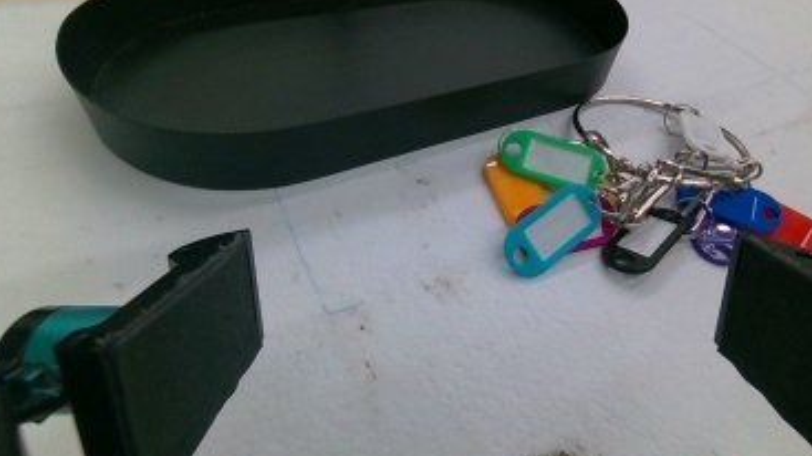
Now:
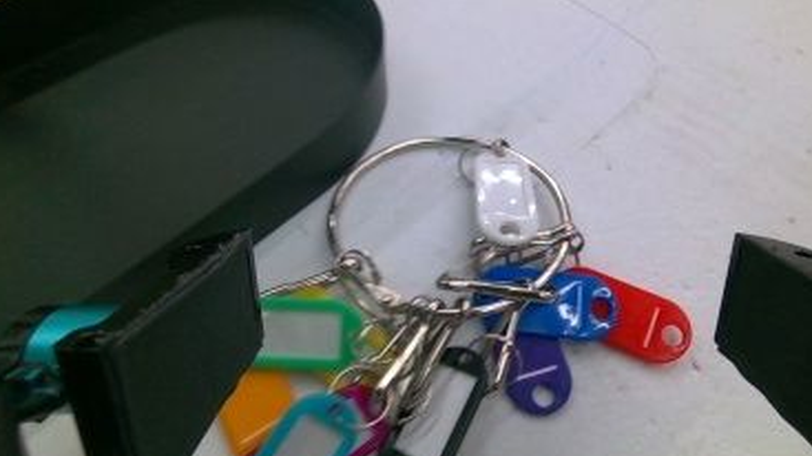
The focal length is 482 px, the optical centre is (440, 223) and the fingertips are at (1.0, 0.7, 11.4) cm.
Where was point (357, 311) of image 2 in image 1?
[603, 159]
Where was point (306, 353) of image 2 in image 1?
[564, 176]
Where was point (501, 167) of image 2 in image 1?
[699, 119]
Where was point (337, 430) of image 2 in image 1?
[587, 213]
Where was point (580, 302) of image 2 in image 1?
[755, 207]
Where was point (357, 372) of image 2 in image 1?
[603, 191]
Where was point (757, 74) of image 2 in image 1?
out of view
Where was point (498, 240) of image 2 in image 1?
[702, 149]
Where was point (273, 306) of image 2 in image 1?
[547, 141]
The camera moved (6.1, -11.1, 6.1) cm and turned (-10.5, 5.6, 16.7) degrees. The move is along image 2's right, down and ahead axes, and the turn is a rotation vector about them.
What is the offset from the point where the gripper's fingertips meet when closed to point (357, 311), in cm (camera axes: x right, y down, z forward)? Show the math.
Match in image 1: (603, 159)
Lens distortion: small
Corrected for the turn = (603, 159) rotated by (10.5, -5.6, -16.7) degrees = (521, 31)
Disparity in y = 31 - 311 = -280 px
Pixels from centre = 31 - 223 = -192 px
Depth = (focal length * move down - pixels from centre * move ahead) / disparity = (482 * (-11.1) - (-192) * 6.1) / (-280) = (-5350.2 - (-1171.2)) / (-280) = -4179 / (-280) = 14.9 cm
Right of the camera = (x - centre x) * depth / focal length = (357 - 440) * 14.9 / 482 = -2.6 cm
Down from the camera = (y - centre y) * depth / focal length = (311 - 223) * 14.9 / 482 = 2.7 cm
Offset = (right, down, depth) - fingertips = (-2.6, 2.7, 14.9) - (1.0, 0.7, 11.4) = (-3.6, 2.0, 3.5) cm
Between the fingers? no
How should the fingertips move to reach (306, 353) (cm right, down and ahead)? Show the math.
Match in image 1: (564, 176)
Lens distortion: small
Corrected for the turn = (564, 176) rotated by (10.5, -5.6, -16.7) degrees = (487, 59)
Disparity in y = 59 - 353 = -294 px
Pixels from centre = 59 - 223 = -164 px
Depth = (focal length * move down - pixels from centre * move ahead) / disparity = (482 * (-11.1) - (-164) * 6.1) / (-294) = (-5350.2 - (-1000.4)) / (-294) = -4349.8 / (-294) = 14.8 cm
Right of the camera = (x - centre x) * depth / focal length = (306 - 440) * 14.8 / 482 = -4.1 cm
Down from the camera = (y - centre y) * depth / focal length = (353 - 223) * 14.8 / 482 = 4.0 cm
Offset = (right, down, depth) - fingertips = (-4.1, 4.0, 14.8) - (1.0, 0.7, 11.4) = (-5.1, 3.3, 3.4) cm
Between the fingers? no
